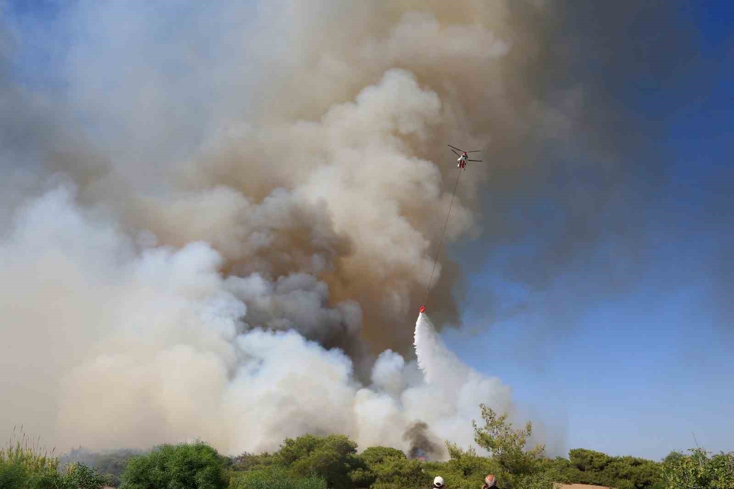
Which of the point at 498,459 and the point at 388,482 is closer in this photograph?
the point at 498,459

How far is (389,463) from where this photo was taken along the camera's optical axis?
29.4 m

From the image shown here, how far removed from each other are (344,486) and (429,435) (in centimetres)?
1919

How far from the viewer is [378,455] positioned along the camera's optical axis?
32.2 m

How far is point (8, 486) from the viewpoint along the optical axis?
73.1 ft

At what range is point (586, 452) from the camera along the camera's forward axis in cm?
4097

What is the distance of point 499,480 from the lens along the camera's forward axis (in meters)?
22.6

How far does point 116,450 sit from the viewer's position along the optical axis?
38344 mm

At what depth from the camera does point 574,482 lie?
39.2 metres

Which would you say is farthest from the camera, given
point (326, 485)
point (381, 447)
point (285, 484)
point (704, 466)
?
point (381, 447)

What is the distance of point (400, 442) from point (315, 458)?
19219 mm

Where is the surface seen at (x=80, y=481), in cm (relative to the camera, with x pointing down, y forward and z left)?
(1031, 2403, 1246)

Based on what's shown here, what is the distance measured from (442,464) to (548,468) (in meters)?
6.09

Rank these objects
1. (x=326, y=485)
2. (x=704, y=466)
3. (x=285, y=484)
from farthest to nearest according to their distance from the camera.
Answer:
(x=326, y=485)
(x=285, y=484)
(x=704, y=466)

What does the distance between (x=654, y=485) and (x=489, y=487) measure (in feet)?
95.4

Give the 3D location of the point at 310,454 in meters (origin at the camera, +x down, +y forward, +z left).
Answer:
(11.09, 29.17, 2.96)

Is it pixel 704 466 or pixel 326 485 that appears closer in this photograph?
pixel 704 466

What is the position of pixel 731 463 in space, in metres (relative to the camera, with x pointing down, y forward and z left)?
(7.14, 18.03, -11.89)

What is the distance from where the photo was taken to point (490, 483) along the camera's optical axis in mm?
10734

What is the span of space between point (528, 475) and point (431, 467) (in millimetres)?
9209

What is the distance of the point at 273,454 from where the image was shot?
112 ft

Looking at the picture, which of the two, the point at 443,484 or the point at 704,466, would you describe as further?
the point at 704,466

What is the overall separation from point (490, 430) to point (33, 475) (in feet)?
64.4
